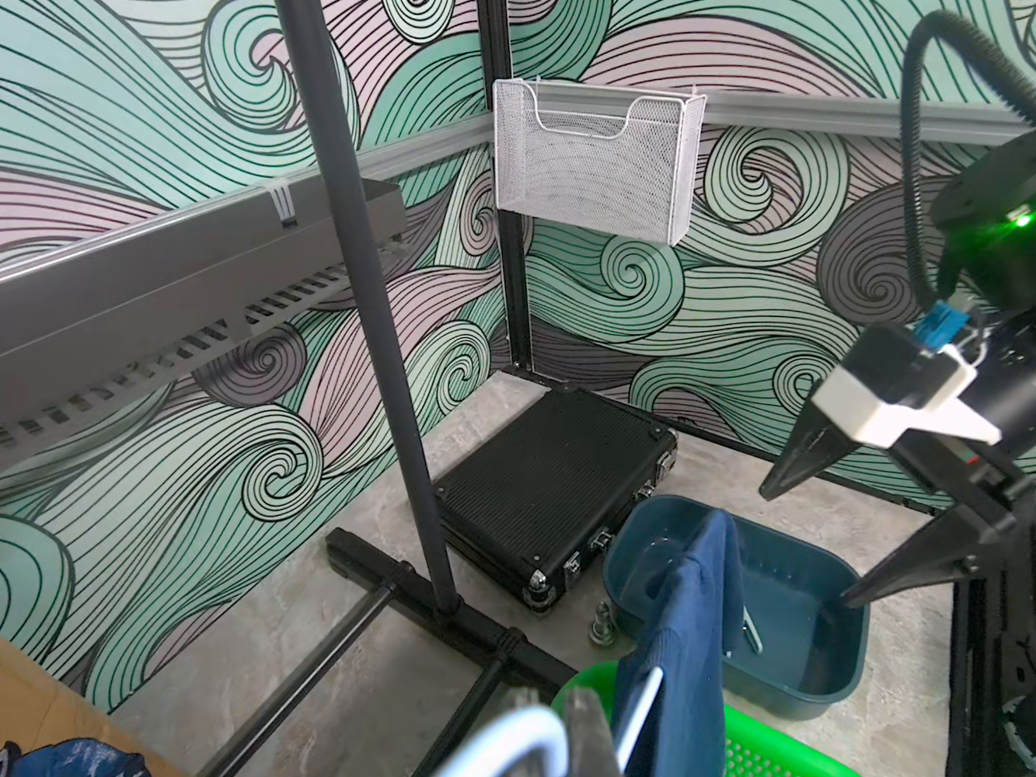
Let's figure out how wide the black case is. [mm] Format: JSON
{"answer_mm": 204}
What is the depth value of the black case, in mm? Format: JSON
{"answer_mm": 630}
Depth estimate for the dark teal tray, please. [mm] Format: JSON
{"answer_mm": 578}
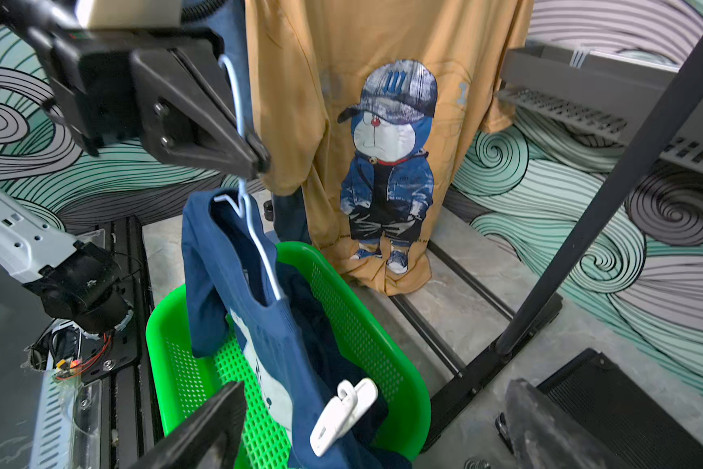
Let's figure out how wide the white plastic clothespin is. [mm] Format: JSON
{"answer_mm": 19}
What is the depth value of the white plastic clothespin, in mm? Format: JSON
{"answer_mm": 155}
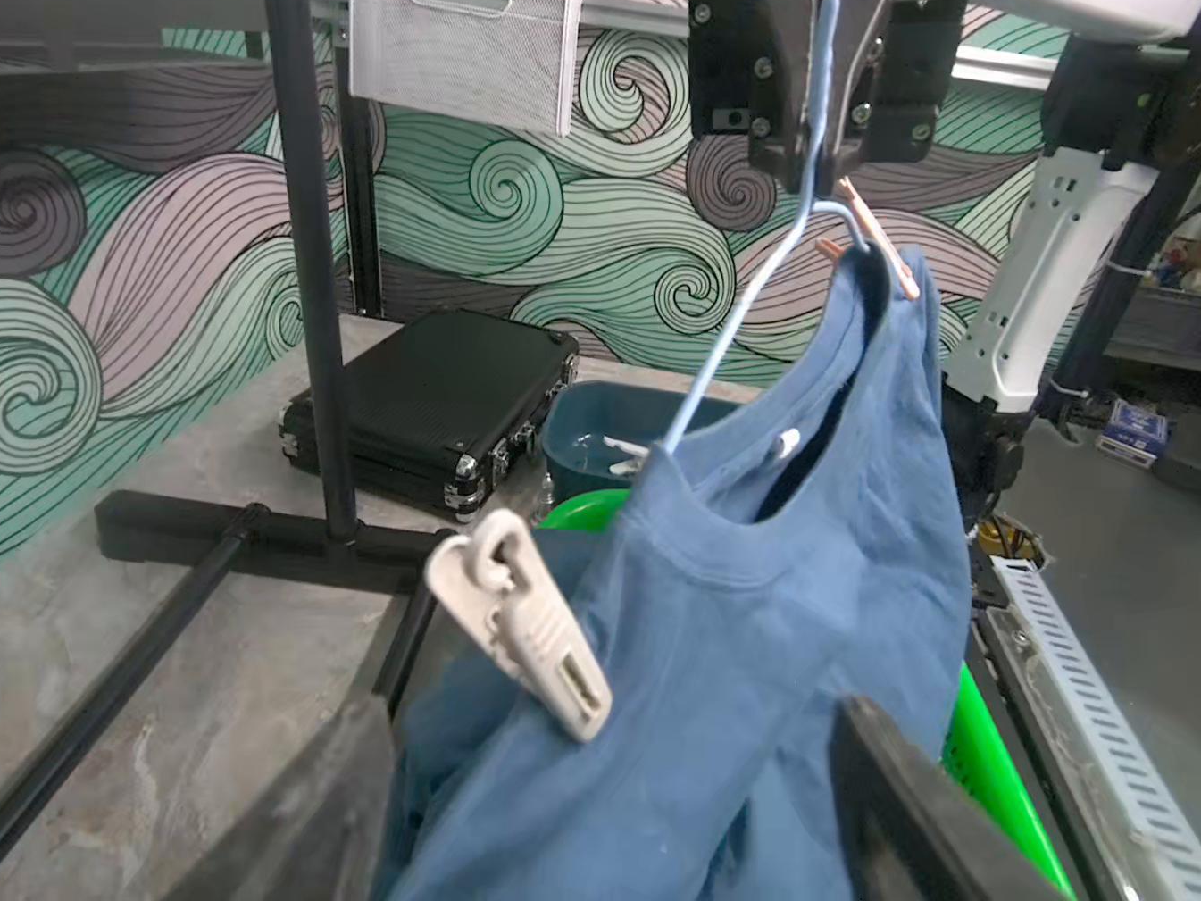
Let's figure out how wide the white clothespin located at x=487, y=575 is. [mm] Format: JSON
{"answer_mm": 18}
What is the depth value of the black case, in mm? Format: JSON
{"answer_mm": 613}
